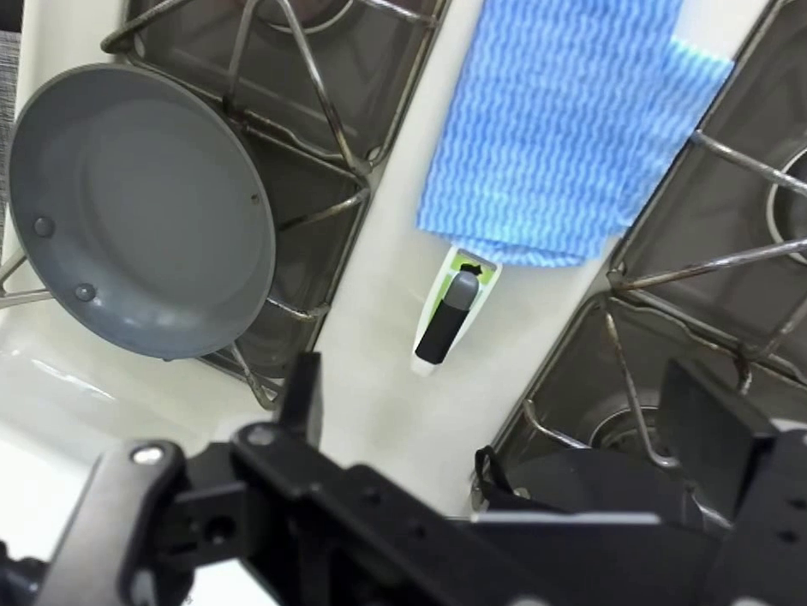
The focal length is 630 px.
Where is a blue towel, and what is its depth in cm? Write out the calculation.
Location: (585, 93)
Opposite edges: (458, 88), (673, 158)
Span in the image = sqrt((673 - 458)^2 + (158 - 88)^2) = 226 px
Real span: about 14.3 cm
Distance = focal length * real span / span in the image = 630 * 14.3 / 226 = 39.9 cm
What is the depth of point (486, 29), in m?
0.389
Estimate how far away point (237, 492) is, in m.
0.111
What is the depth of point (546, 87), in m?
0.397
